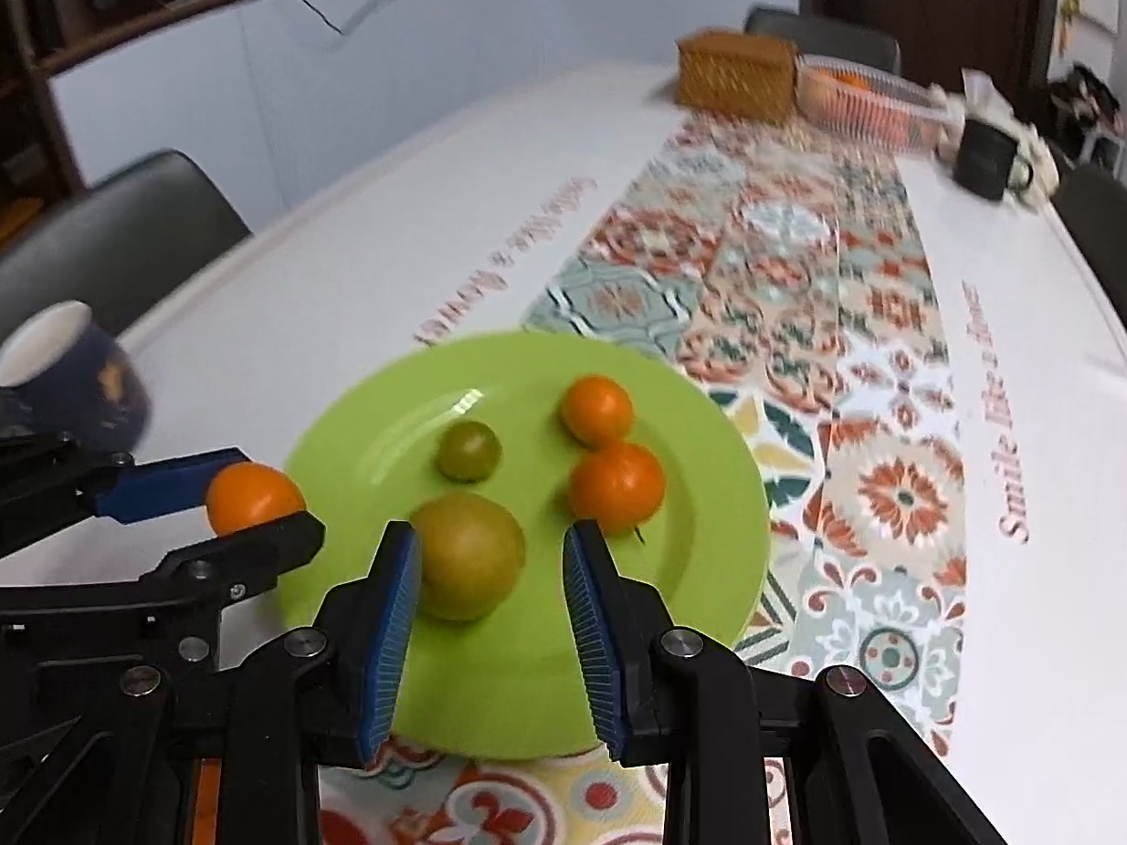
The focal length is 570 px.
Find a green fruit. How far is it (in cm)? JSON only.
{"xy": [470, 541], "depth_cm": 19.1}
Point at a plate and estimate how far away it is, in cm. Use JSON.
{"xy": [495, 685], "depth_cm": 18.5}
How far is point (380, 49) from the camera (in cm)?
112.9
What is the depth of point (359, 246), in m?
0.451
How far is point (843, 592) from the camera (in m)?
0.203
